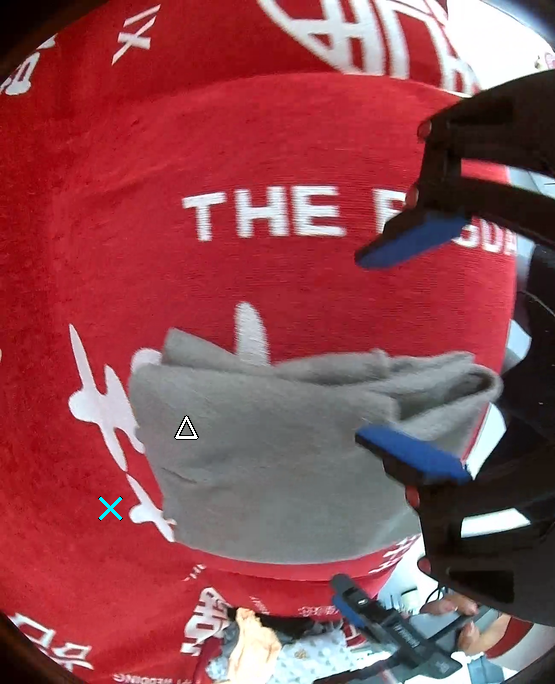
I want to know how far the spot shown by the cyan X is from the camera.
25.9 cm
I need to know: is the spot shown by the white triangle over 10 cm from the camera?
yep
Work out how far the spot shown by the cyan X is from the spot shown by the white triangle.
28.9 cm
